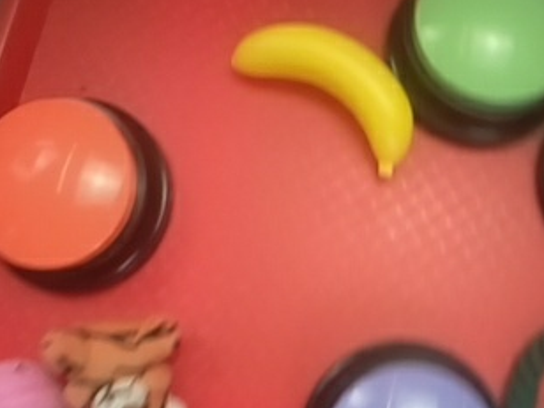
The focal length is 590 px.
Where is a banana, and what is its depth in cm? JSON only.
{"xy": [315, 55], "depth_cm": 24.7}
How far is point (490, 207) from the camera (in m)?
0.26
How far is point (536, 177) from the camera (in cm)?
26.5
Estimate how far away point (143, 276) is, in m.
0.26
